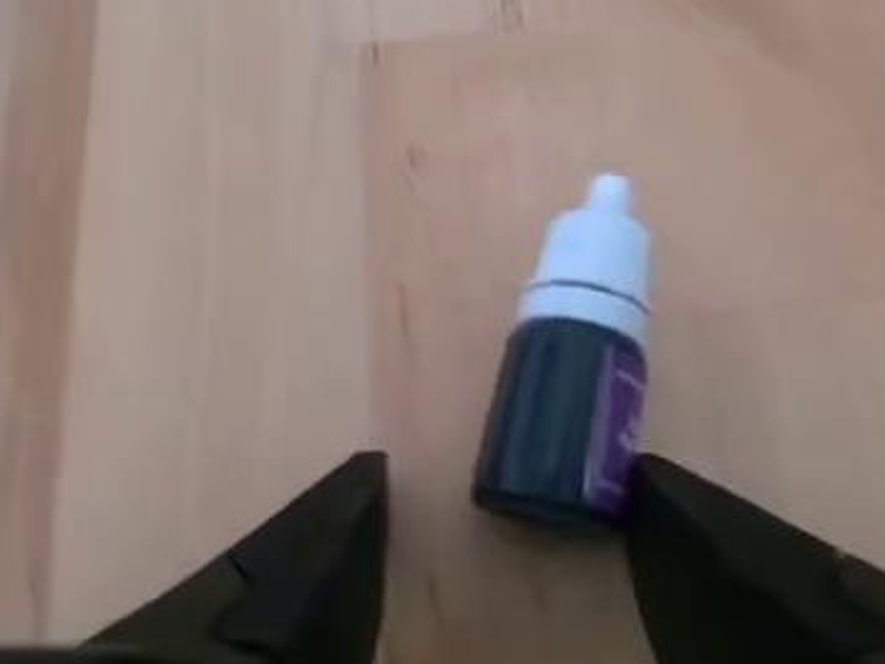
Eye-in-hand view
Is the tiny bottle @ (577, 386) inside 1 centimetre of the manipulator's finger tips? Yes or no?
no

